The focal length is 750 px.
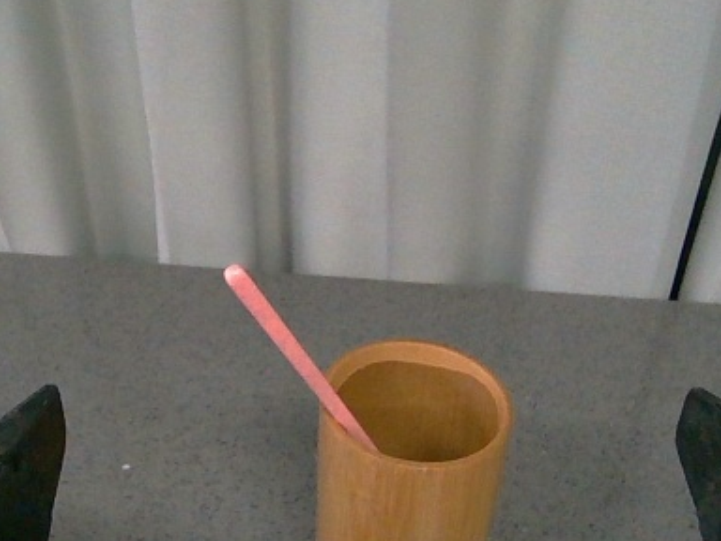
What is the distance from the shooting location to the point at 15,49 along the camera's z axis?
55.4 centimetres

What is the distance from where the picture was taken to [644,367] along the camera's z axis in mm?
555

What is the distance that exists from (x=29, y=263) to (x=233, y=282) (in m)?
0.460

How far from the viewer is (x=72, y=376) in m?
0.520

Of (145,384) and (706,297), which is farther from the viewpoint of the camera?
(706,297)

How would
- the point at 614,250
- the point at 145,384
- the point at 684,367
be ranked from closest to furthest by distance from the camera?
the point at 145,384 < the point at 684,367 < the point at 614,250

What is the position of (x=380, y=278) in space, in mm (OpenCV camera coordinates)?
(16, 7, 639)

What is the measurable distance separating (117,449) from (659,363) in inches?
15.08

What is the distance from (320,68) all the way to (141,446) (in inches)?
11.55

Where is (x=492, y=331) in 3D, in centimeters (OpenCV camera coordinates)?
(10.0, 4.6, 58.4)

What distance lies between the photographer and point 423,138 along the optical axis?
570 mm

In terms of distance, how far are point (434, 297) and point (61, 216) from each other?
339 mm

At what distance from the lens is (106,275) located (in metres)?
0.629

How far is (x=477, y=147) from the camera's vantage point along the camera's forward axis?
0.597m

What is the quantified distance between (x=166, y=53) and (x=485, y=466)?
0.383 m

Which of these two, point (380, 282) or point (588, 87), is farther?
point (380, 282)

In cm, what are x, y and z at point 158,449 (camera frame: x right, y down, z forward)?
(-12.7, 11.3, 46.5)

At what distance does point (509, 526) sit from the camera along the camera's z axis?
0.429m

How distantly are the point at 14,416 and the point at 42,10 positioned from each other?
0.565 m

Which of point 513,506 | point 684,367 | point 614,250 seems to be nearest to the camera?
point 513,506

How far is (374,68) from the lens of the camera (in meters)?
0.530

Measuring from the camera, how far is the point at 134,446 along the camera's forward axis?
1.533 feet

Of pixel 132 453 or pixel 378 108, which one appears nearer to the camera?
pixel 132 453
